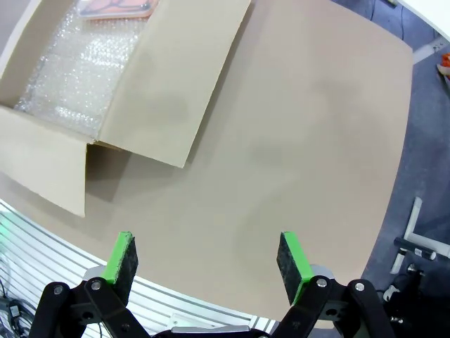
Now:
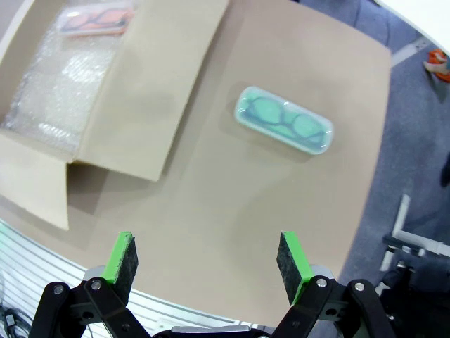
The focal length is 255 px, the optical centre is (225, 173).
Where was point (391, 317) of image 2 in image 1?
[401, 321]
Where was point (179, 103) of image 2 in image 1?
[207, 87]
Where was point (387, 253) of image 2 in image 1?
[399, 255]
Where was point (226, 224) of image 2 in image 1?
[250, 215]
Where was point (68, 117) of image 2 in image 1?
[87, 100]
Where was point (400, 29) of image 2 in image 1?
[414, 30]
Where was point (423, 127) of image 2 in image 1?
[436, 130]
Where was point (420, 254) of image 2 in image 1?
[432, 257]
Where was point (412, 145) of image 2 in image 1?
[425, 147]
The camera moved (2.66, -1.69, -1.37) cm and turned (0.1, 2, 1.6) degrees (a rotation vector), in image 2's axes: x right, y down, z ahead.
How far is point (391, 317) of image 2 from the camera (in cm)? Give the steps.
Same point in image 1: (401, 321)
Lens distortion: too large to triangulate
Depth by eye: about 102.6 cm
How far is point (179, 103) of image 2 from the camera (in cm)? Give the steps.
Same point in image 1: (207, 87)
Lens distortion: small
Without the rotation = (207, 87) rotated by (-0.1, -2, -1.6) degrees = (196, 88)
Parallax in x = 196 - 179 = 17 px
Pixels from centre = 196 - 225 = -29 px
Depth = (focal length * move right - pixels from centre * move ahead) / parallax = (255 * 2.66 - (-29) * (-1.37)) / 17 = (678.3 - 39.73) / 17 = 638.57 / 17 = 37.6 cm
